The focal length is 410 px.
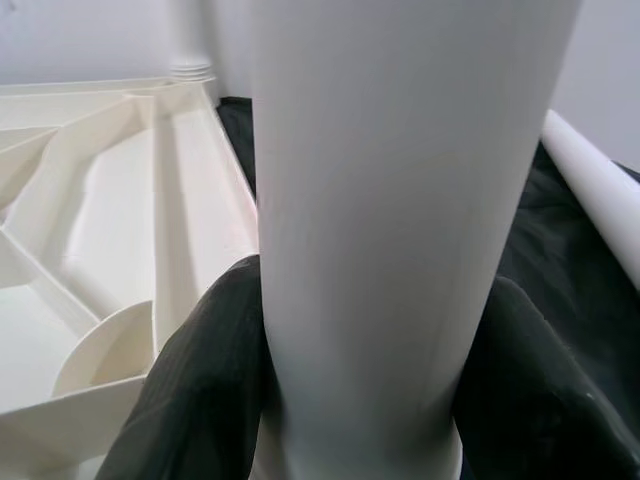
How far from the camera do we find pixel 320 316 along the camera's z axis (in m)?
0.057

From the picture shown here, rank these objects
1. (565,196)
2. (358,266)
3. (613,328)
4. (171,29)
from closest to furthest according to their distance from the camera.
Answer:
(358,266) < (613,328) < (565,196) < (171,29)

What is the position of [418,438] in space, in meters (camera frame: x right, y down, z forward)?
(0.016, 0.033, 0.065)

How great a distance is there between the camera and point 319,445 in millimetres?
67

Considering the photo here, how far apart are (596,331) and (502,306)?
8.39 inches

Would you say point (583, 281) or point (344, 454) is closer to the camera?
point (344, 454)

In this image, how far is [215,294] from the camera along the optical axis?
2.60 inches

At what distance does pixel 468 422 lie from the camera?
0.211 feet

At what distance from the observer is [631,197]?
0.920ft

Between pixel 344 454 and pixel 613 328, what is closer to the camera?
pixel 344 454

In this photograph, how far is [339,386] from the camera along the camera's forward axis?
61mm

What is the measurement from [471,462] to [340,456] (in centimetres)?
2.1

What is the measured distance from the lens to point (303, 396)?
2.57 inches

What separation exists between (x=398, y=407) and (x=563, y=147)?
39.1cm

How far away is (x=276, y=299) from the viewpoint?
0.197 ft

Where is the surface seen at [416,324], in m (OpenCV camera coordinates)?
(0.013, 0.012, 0.055)

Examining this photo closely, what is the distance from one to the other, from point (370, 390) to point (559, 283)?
0.840 ft

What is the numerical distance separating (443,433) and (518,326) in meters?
0.023

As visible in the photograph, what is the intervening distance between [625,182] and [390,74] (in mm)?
330

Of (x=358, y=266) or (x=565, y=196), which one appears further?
(x=565, y=196)

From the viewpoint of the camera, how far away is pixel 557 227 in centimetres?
32.4

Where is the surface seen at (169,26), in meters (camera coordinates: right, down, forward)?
(-0.186, -0.261, 0.499)

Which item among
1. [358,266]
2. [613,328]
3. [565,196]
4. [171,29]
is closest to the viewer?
[358,266]
